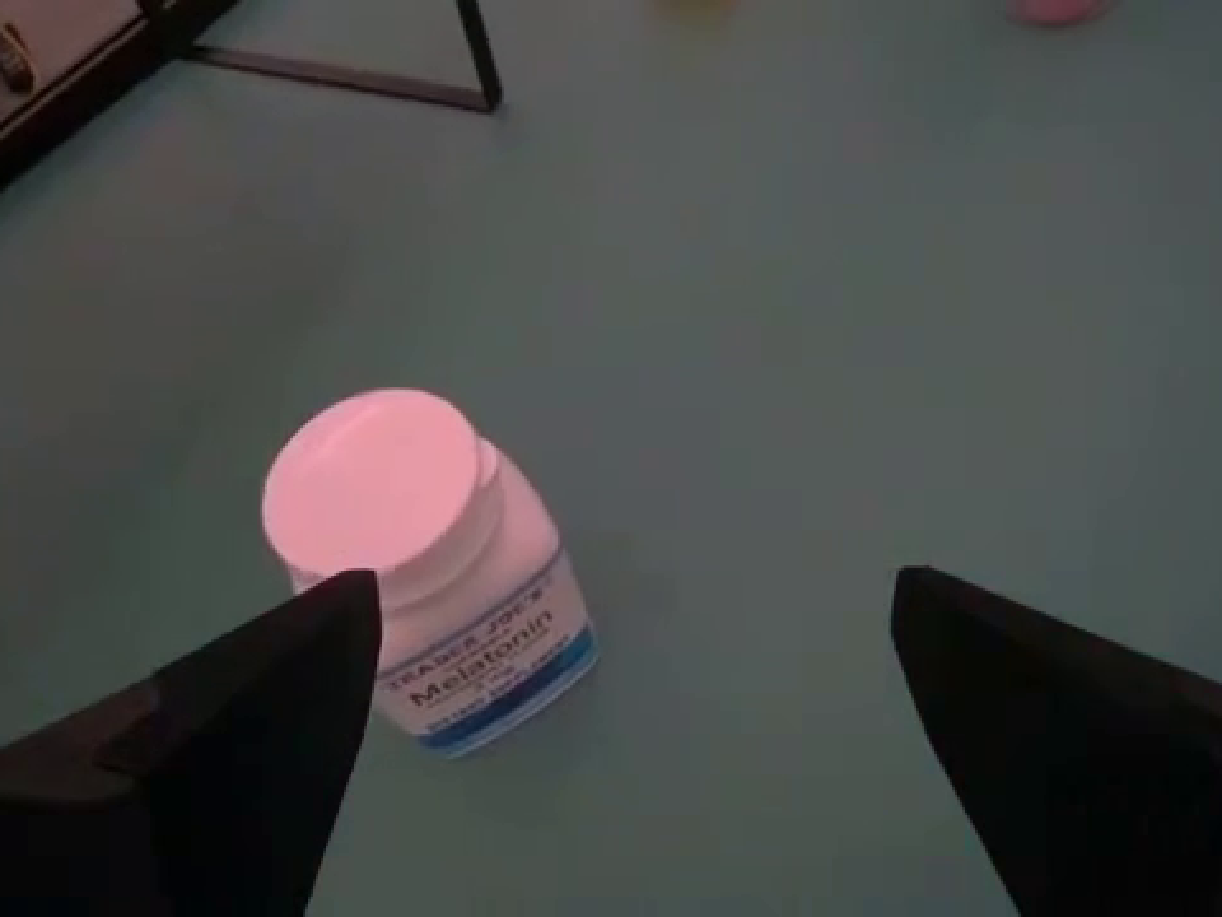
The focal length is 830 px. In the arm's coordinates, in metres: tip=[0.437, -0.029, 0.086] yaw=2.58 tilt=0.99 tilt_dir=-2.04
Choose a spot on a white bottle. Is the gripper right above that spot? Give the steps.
White bottle: pixel (400, 500)
Going straight down, the gripper lands at: (673, 794)
Error right in the image ≈ -0.038 m
Error up in the image ≈ 0.025 m
Image right, in the arm's axes = (cos(yaw), sin(yaw)) = (cos(2.58), sin(2.58)) = (-0.846, 0.533)
Image up, in the arm's axes = (-sin(yaw), cos(yaw)) = (-0.533, -0.846)
Move = error right × image right + error up × image up = -0.038 × (-0.846, 0.533) + 0.025 × (-0.533, -0.846) = (0.019, -0.041) m
New position = tip + move = (0.437, -0.029) + (0.019, -0.041) = (0.456, -0.070) m
Distance to move = √(0.019² + (-0.041)²) = 0.045 m
Lined up (within 0.02 m)? 0.045 ≥ 0.02, so no
